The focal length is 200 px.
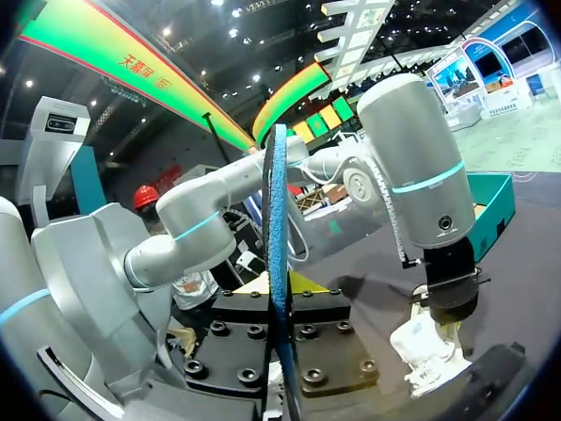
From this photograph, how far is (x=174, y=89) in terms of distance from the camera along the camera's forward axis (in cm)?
460.2

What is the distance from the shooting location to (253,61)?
5.183m

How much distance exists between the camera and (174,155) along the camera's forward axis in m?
6.820

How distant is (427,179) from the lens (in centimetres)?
15.0

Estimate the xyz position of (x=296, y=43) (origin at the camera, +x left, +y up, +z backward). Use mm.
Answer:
(-517, 5529, -4932)

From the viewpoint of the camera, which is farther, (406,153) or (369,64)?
(369,64)

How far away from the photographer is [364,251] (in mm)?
864

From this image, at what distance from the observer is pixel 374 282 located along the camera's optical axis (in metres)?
0.622

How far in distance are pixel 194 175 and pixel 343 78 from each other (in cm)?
705.6

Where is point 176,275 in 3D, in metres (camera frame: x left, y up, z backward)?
(0.228, -0.145, -0.381)

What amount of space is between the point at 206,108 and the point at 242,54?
231.1cm

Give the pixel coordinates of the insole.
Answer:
(278, 200)

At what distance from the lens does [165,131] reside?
6.293m

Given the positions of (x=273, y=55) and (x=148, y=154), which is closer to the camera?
(x=273, y=55)

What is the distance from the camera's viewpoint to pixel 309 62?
5.984 meters

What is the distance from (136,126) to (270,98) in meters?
5.226

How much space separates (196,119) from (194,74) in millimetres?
1764

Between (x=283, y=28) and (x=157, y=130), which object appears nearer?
(x=283, y=28)
